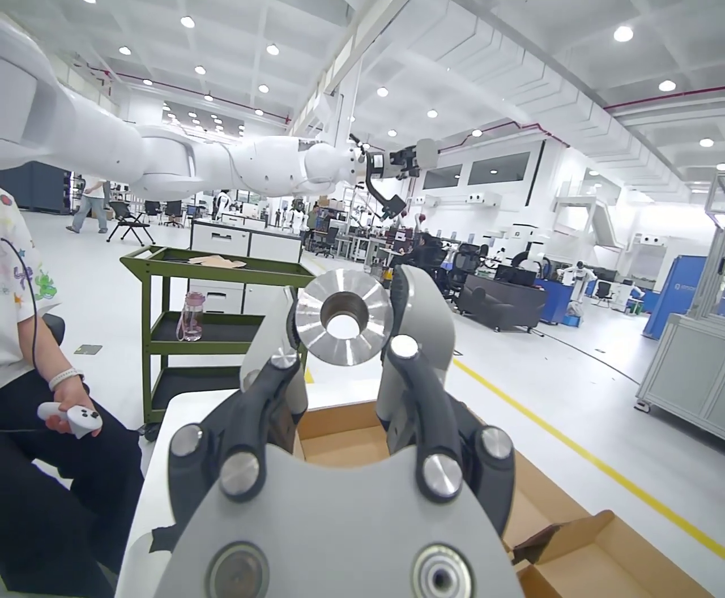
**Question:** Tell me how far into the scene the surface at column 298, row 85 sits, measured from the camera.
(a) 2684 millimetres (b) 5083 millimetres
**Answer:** b

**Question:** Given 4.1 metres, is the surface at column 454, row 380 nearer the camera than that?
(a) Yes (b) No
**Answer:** a

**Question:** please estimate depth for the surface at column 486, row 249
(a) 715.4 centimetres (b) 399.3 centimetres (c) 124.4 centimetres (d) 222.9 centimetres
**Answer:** b

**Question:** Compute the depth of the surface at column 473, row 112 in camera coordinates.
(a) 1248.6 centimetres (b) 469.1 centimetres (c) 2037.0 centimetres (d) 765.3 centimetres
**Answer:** b

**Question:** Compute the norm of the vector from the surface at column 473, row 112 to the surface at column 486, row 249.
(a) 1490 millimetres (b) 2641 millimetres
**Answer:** b

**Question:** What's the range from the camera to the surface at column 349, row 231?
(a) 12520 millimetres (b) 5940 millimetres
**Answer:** b

